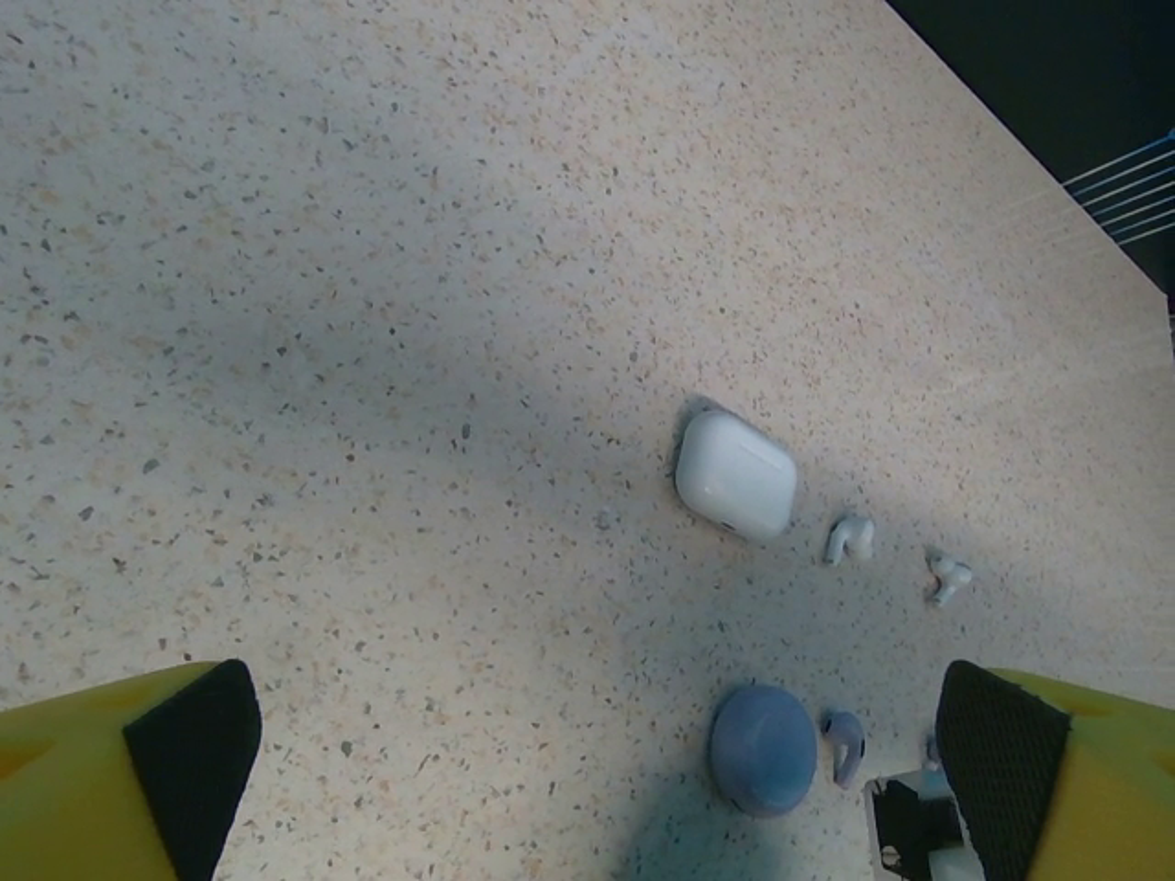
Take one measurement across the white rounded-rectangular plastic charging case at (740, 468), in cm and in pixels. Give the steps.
Real size ≈ 4.3 cm
Opposite edges: (715, 520), (759, 431)
Size in the image = sqrt((759 - 715)^2 + (520 - 431)^2) = 99 px
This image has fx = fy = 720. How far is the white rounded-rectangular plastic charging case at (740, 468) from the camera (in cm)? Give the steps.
Depth = focal length * real size / size in the image = 720 * 4.3 / 99 = 31.3 cm
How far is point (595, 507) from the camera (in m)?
0.273
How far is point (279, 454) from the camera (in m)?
0.212
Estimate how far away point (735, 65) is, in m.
0.378
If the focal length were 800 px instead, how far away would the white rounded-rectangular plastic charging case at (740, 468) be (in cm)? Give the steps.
Depth = focal length * real size / size in the image = 800 * 4.3 / 99 = 34.7 cm
